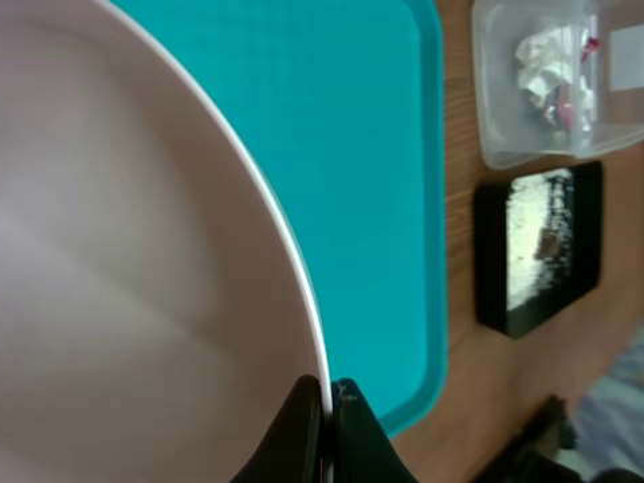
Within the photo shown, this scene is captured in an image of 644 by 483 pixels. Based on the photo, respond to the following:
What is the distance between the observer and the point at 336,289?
1.214ft

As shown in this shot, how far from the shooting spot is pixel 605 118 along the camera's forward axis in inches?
24.96

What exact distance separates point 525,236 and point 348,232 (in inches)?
12.07

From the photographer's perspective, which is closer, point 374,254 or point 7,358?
point 7,358

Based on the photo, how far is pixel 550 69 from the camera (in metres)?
0.49

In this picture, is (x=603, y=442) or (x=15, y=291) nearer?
(x=15, y=291)

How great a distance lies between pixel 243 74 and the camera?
0.974 feet

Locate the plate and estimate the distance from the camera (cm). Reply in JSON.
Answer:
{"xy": [71, 255], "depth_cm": 11.4}

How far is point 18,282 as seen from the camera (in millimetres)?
117

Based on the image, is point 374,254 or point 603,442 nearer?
point 374,254

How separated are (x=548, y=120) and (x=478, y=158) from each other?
12.8cm

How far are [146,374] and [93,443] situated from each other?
0.03 meters

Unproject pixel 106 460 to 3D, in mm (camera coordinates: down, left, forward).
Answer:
(63, 62, 124)

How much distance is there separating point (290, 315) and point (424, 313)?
367mm

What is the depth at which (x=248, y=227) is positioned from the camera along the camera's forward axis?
105mm

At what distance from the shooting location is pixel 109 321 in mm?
117

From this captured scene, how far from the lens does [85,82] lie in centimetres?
10.2

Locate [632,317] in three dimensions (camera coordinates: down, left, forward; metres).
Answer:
(0.156, -0.639, 0.881)
